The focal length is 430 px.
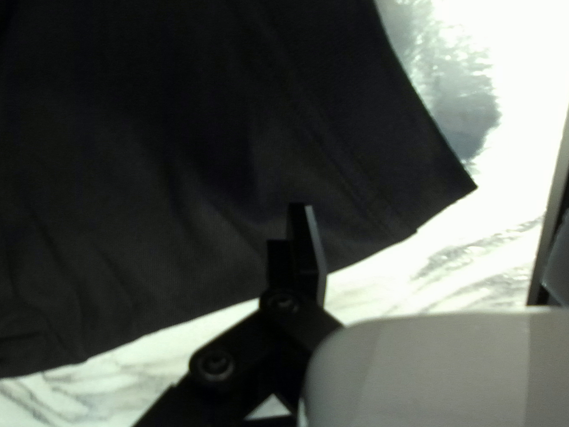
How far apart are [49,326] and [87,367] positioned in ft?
0.17

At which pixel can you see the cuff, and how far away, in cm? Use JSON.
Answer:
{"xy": [407, 151], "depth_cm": 17.2}

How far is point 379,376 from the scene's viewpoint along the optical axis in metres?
0.07

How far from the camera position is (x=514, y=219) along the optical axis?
19.9 cm

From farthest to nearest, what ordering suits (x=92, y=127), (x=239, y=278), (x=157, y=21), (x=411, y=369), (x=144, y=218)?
1. (x=239, y=278)
2. (x=144, y=218)
3. (x=92, y=127)
4. (x=157, y=21)
5. (x=411, y=369)

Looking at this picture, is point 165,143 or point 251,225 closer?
point 165,143

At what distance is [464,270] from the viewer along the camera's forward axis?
0.22 metres

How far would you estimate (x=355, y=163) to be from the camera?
0.569 feet

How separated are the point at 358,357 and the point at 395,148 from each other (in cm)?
11.5

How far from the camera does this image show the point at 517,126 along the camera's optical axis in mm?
170

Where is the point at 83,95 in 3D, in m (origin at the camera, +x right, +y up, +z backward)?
(-0.072, 0.043, -0.149)

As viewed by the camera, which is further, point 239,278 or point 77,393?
point 77,393

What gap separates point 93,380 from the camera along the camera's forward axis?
26.8 cm

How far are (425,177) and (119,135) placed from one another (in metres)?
0.12

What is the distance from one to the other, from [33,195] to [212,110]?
88 mm

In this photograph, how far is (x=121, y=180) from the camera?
0.17m

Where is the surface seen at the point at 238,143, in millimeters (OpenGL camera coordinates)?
(-18, 27, -165)

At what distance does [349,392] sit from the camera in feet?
0.22
